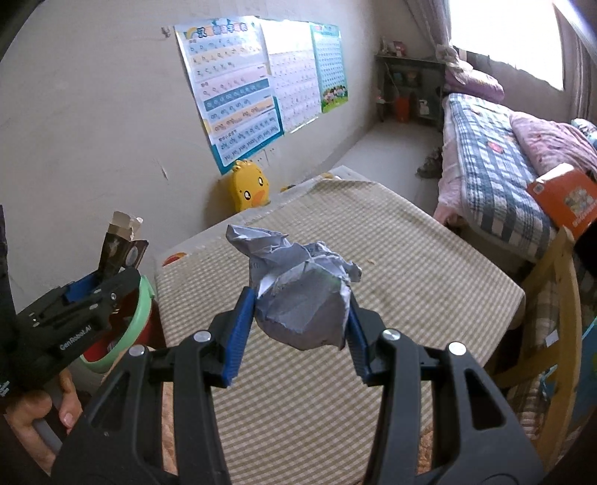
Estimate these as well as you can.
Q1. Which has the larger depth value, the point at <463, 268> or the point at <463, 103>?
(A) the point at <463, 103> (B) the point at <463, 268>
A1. (A) the point at <463, 103>

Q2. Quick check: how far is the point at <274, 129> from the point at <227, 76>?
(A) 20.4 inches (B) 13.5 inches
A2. (B) 13.5 inches

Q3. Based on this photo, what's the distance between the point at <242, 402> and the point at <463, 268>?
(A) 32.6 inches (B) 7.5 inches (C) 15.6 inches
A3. (C) 15.6 inches

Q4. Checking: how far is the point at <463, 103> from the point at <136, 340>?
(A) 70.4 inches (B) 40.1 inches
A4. (A) 70.4 inches

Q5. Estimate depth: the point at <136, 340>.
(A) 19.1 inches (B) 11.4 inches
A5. (B) 11.4 inches

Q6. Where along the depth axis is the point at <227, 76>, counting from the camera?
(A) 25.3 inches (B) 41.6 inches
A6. (A) 25.3 inches

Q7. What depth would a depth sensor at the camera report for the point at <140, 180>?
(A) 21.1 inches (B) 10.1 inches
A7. (A) 21.1 inches

